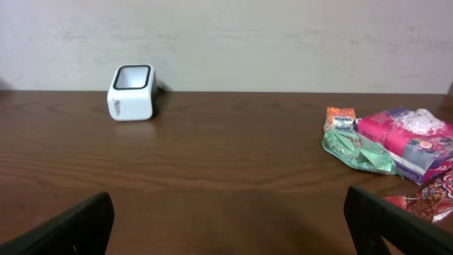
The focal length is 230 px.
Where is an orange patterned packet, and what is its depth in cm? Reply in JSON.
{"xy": [340, 116], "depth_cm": 43.5}
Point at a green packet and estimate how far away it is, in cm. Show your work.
Location: (364, 154)
Edges: (356, 168), (369, 140)
Span in the image = √((369 − 356)² + (168 − 140)²) = 31 px
Physical span ≈ 4.7 cm
Distance from the camera = focal length × physical span / span in the image = 230 × 4.7 / 31 = 34.9 cm
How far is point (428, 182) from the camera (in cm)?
32.8
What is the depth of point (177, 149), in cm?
40.4
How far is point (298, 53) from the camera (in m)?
0.563
